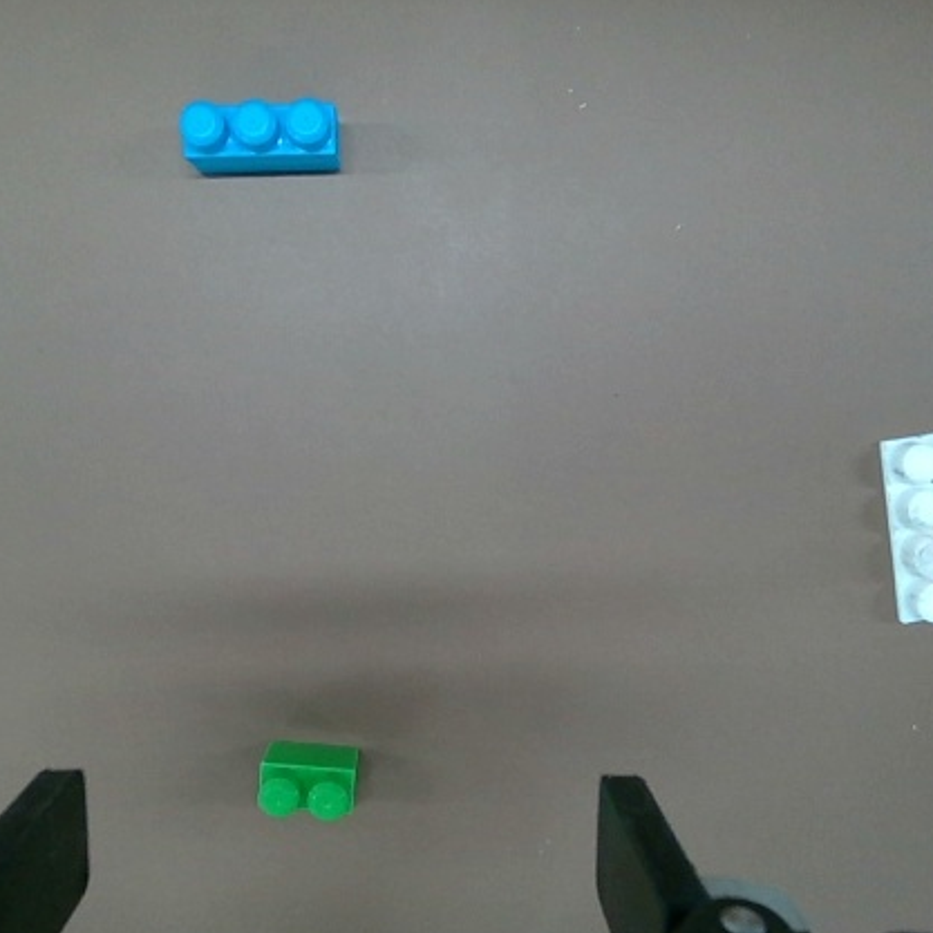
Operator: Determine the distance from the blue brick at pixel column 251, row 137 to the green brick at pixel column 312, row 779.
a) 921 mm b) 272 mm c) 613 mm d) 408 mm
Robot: d
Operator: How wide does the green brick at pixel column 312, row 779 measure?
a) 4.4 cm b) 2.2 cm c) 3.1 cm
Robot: a
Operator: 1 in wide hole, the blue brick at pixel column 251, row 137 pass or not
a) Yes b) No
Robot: b
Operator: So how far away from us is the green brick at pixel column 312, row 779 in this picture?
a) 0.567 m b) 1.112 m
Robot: a
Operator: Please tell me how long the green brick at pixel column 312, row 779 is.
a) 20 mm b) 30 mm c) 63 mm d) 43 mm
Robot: c
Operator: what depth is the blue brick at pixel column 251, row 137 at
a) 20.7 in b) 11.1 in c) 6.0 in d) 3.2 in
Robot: a
